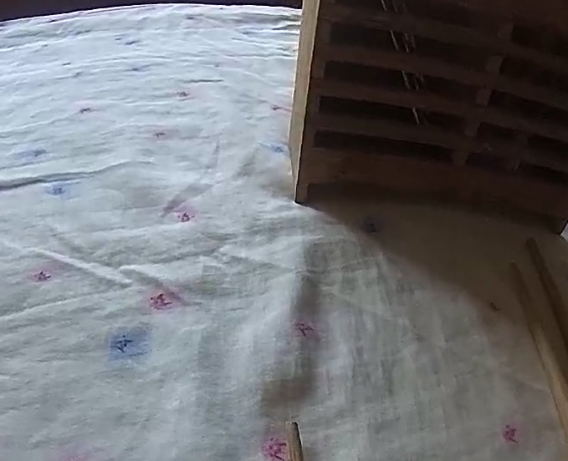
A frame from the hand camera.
[request] Give me the range from the camera to pixel (509, 352). Report lengths in cm. Answer in a sentence.
[reply] The scene depth at pixel (509, 352) is 17.6 cm.
[request] Where in the image can you see a slatted brown wooden utensil holder?
[reply] (464, 106)
[request] Does this frame include the wooden chopstick?
[reply] Yes
[request] Can you measure pixel (237, 259) to pixel (163, 453)? Report lengths in cm. Tell me briefly.
[reply] Straight-line distance, pixel (237, 259) to pixel (163, 453): 8.3 cm.
[request] Locate the flower-printed white cloth tabletop and estimate the distance from the camera (cm).
[reply] (4, 265), 18.2 cm
